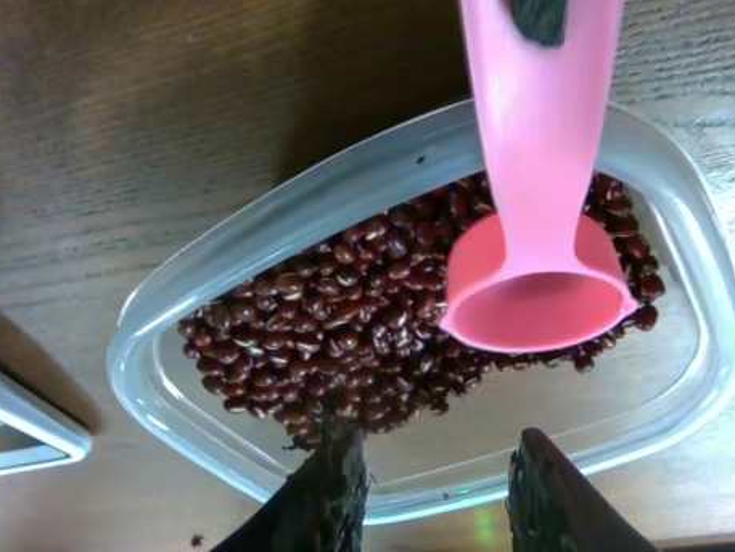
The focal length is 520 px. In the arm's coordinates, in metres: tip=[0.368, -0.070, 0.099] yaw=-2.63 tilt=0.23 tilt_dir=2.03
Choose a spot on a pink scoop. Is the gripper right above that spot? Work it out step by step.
Pink scoop: pixel (539, 295)
Spot straight below the gripper: (447, 274)
Offset right in the image ≈ 0.026 m
Offset up in the image ≈ -0.010 m
Image right, in the arm's axes = (cos(yaw), sin(yaw)) = (cos(-2.63), sin(-2.63)) = (-0.872, -0.490)
Image up, in the arm's axes = (-sin(yaw), cos(yaw)) = (0.490, -0.872)
Move = offset right × image right + offset up × image up = 0.026 × (-0.872, -0.490) + (-0.010) × (0.490, -0.872) = (-0.028, -0.004) m
Target = tip + move = (0.368, -0.070) + (-0.028, -0.004) = (0.340, -0.074) m
Distance to move = √((-0.028)² + (-0.004)²) = 0.028 m
Lined up (within 0.02 m)? 0.028 ≥ 0.02, so no
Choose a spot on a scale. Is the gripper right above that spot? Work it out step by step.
Scale: pixel (4, 433)
Spot straight below the gripper: (447, 274)
Offset right in the image ≈ -0.221 m
Offset up in the image ≈ -0.141 m
Image right, in the arm's axes = (cos(yaw), sin(yaw)) = (cos(-2.63), sin(-2.63)) = (-0.872, -0.490)
Image up, in the arm's axes = (-sin(yaw), cos(yaw)) = (0.490, -0.872)
Move = offset right × image right + offset up × image up = -0.221 × (-0.872, -0.490) + (-0.141) × (0.490, -0.872) = (0.124, 0.231) m
Target = tip + move = (0.368, -0.070) + (0.124, 0.231) = (0.492, 0.161) m
Distance to move = √(0.124² + 0.231²) = 0.262 m
Lined up (within 0.02 m)? 0.262 ≥ 0.02, so no
